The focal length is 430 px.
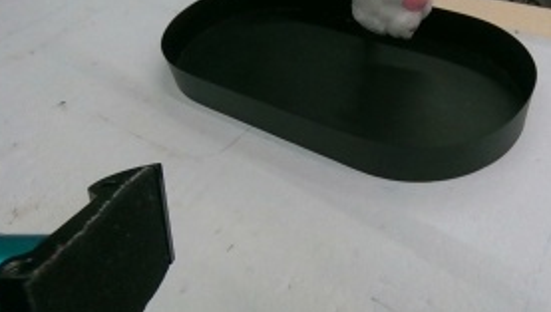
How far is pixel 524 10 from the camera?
39.5 centimetres

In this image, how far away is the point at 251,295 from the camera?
0.729 ft

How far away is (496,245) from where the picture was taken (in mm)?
211

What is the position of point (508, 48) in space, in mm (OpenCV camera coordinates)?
(165, -77, 290)

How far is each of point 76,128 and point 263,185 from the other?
169 millimetres

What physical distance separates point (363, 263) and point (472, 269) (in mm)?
55

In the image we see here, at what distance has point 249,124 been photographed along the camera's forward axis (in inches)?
12.35

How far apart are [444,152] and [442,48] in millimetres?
137

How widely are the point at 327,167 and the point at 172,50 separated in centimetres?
18.8

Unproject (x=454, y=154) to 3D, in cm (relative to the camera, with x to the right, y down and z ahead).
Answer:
(10.0, -0.1, 23.2)

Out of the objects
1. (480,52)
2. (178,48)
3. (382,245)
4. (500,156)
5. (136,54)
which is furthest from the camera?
(136,54)

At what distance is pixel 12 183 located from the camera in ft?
1.048

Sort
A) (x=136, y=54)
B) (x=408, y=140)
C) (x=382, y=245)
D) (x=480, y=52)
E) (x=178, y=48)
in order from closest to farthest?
(x=382, y=245)
(x=408, y=140)
(x=480, y=52)
(x=178, y=48)
(x=136, y=54)

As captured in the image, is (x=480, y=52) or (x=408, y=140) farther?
(x=480, y=52)

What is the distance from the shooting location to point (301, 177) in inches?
10.66

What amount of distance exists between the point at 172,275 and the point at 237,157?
89mm

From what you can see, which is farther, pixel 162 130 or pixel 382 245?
pixel 162 130

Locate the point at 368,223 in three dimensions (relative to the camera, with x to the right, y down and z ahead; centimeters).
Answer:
(5.3, 3.8, 23.7)

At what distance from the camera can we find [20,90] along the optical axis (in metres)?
0.409

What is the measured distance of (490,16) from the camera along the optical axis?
39.6 cm

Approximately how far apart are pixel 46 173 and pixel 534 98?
34.3 cm

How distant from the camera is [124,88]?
0.381 meters
